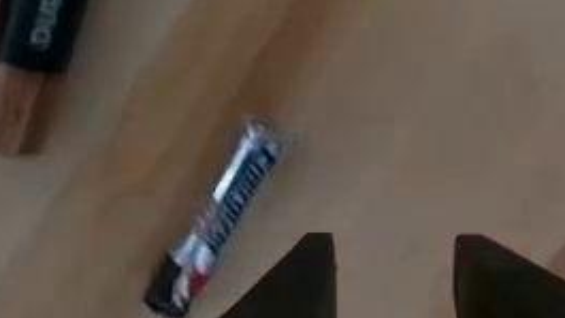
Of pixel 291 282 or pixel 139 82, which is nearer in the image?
pixel 291 282

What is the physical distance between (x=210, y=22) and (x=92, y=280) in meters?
0.059

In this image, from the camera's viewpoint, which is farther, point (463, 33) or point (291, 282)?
point (463, 33)

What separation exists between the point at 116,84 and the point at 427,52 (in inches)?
2.38

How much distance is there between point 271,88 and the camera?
0.135m

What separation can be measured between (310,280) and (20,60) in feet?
0.218

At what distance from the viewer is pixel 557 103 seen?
137 millimetres

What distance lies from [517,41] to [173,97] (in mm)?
68

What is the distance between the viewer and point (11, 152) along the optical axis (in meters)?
0.127

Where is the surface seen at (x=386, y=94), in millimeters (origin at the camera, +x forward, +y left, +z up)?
(136, -21, 13)

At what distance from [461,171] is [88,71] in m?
0.077

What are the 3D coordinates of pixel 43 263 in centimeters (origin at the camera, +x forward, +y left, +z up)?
(14.5, 4.9, -2.1)

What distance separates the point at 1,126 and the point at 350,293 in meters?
0.077

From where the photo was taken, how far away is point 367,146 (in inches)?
5.48

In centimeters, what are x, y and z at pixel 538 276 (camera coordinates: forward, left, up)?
(8.6, -3.3, -1.5)

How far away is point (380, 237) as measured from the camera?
0.145 m

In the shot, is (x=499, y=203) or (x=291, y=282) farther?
(x=499, y=203)

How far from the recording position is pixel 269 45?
133 millimetres

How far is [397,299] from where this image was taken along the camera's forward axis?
0.491ft

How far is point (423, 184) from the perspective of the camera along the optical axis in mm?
142

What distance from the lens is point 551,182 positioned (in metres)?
0.142
